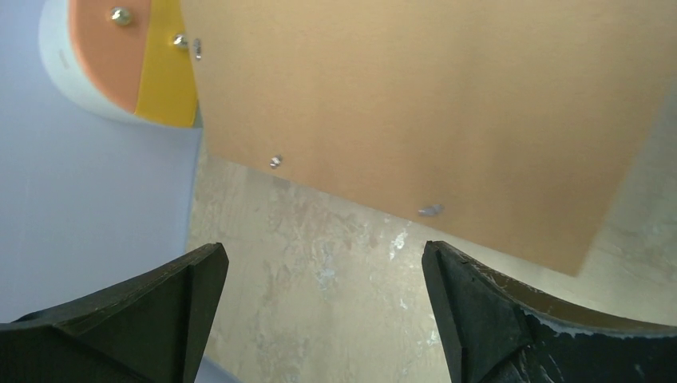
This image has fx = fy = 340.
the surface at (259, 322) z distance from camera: 21.2 inches
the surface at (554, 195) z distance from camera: 9.0 inches
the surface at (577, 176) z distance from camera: 8.5 inches
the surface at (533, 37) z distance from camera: 7.9 inches
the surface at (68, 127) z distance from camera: 20.6 inches
